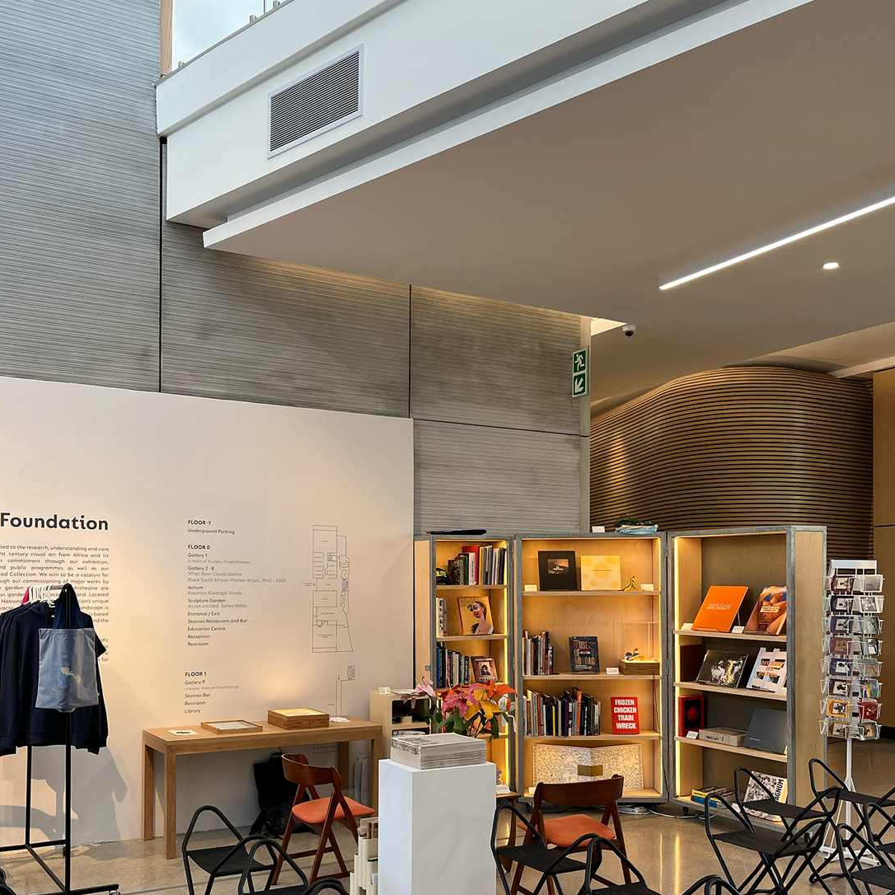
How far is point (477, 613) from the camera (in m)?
7.65
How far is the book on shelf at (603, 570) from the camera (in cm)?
766.0
